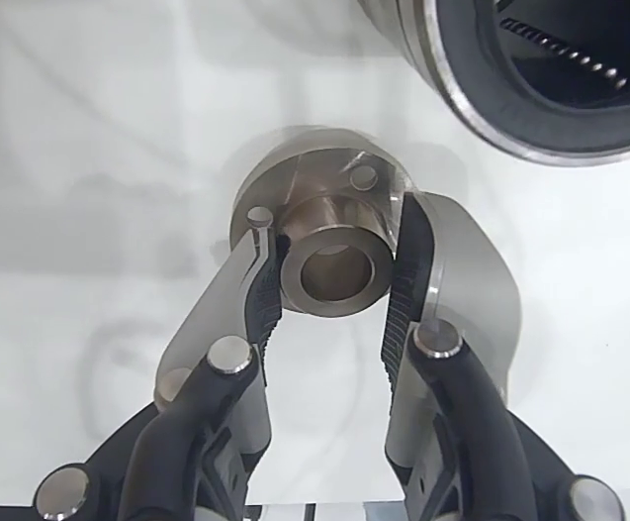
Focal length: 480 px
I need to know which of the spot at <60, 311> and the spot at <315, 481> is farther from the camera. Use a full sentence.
Comparing the spot at <315, 481> and the spot at <60, 311>, the more distant object is the spot at <315, 481>.

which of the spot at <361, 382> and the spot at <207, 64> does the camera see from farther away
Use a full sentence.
From the camera's viewpoint, the farther of the spot at <361, 382> and the spot at <207, 64> is the spot at <361, 382>.

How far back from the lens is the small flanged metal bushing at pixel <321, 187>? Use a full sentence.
The depth of the small flanged metal bushing at pixel <321, 187> is 0.133 metres.

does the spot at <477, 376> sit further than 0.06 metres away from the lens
Yep.

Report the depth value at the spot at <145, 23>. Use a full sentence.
The z-distance from the camera to the spot at <145, 23> is 0.115 metres.

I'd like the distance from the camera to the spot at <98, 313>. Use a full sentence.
Measured from the camera, the spot at <98, 313> is 0.171 metres away.

